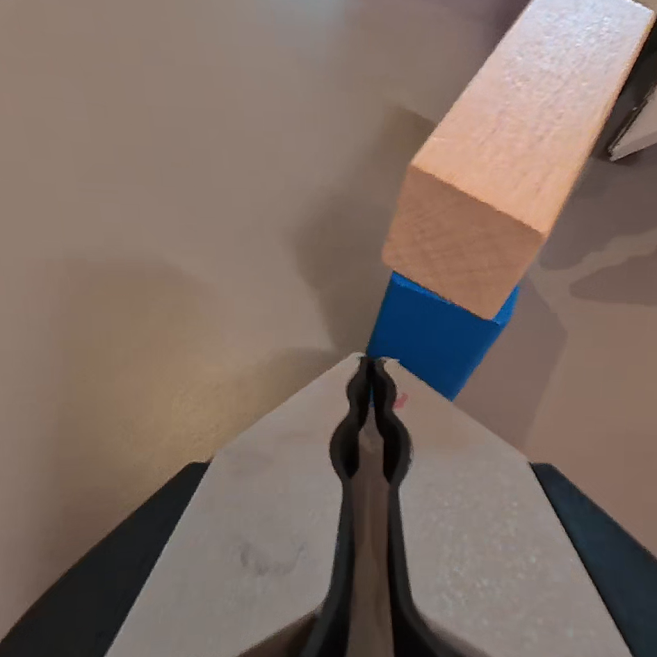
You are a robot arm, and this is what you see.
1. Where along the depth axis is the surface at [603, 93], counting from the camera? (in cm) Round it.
13 centimetres
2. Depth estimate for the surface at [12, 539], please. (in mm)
148 millimetres
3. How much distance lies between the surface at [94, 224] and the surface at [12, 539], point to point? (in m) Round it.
0.11 metres
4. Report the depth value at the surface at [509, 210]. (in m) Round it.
0.11 metres
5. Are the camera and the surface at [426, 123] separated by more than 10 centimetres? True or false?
true
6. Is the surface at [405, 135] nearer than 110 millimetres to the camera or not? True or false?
false
